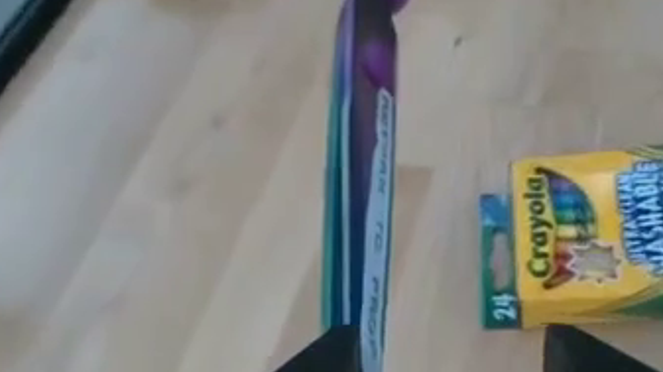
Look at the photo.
- Which is further off, the spot at (79, 187) or the spot at (288, 355)? Use a full sentence.
- Of the spot at (79, 187) and the spot at (288, 355), the one farther from the camera is the spot at (79, 187).
- Which is further off, the spot at (60, 219) or the spot at (311, 290)? Use a full sentence.
- Of the spot at (60, 219) and the spot at (311, 290), the one farther from the camera is the spot at (60, 219).
- Which is further off, the spot at (16, 150) or the spot at (282, 130)? Use a full sentence.
- Of the spot at (16, 150) and the spot at (282, 130), the one farther from the camera is the spot at (16, 150).
- From where this photo was taken, how far away is the spot at (14, 315)? A rough figure will do. Use a full sentence.
- In camera coordinates, the spot at (14, 315) has a depth of 0.37 metres.
